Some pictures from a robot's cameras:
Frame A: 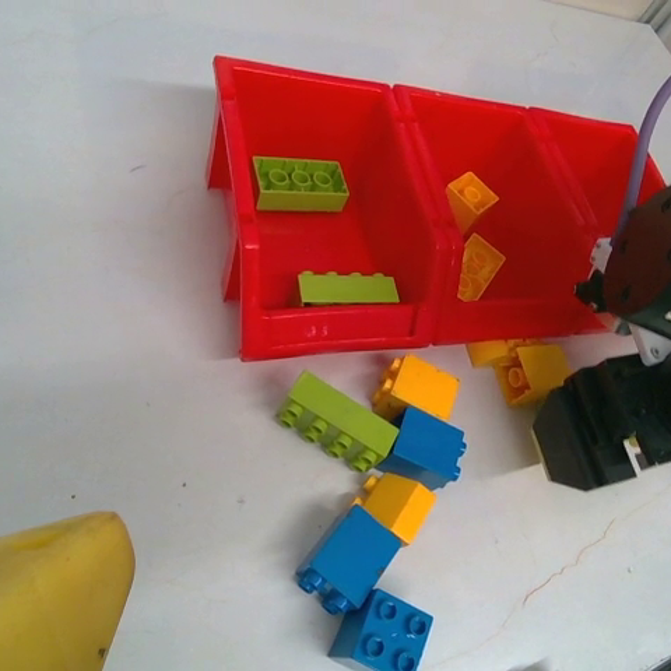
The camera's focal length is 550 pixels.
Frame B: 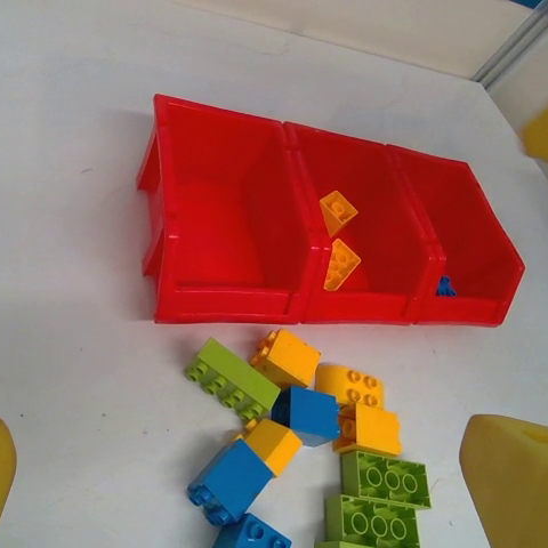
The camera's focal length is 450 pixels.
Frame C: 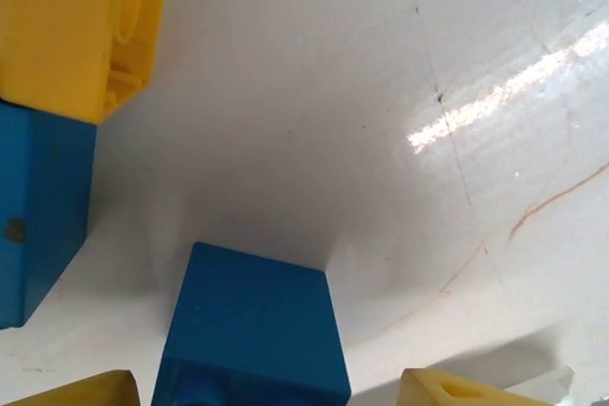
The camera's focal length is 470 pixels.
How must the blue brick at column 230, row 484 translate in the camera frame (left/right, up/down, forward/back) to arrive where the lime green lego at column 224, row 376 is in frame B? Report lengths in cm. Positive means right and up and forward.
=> (-0.4, +5.8, +3.7)
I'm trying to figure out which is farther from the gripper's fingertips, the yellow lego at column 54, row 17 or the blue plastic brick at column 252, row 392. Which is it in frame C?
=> yellow lego
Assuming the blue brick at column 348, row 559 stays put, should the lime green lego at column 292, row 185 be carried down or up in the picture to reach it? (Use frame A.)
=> down
